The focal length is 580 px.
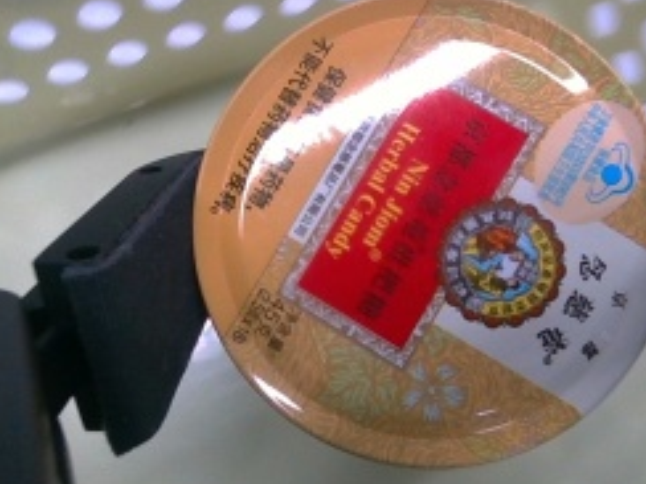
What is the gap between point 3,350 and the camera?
67 millimetres

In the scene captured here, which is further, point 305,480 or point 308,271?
point 305,480

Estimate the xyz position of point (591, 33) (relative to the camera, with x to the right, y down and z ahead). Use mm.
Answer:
(75, -58, 152)

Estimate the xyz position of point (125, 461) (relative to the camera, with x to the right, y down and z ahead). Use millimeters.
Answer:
(-49, 55, 149)

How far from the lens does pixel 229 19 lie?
0.147m

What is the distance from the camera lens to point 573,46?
7.4cm

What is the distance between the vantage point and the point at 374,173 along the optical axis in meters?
0.076

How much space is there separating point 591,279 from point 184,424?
11.3 cm

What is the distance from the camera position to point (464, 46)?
2.97 inches

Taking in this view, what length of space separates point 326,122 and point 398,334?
1.16 inches

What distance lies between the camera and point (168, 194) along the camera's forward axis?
8.4 centimetres

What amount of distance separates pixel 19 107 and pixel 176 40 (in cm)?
4.3

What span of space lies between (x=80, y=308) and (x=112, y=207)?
0.019m

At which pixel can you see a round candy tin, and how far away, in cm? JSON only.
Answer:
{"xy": [432, 207], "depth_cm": 7.4}

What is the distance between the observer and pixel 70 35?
0.450ft

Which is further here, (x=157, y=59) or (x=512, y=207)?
(x=157, y=59)

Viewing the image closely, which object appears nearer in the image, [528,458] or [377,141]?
[377,141]

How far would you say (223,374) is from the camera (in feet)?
0.498
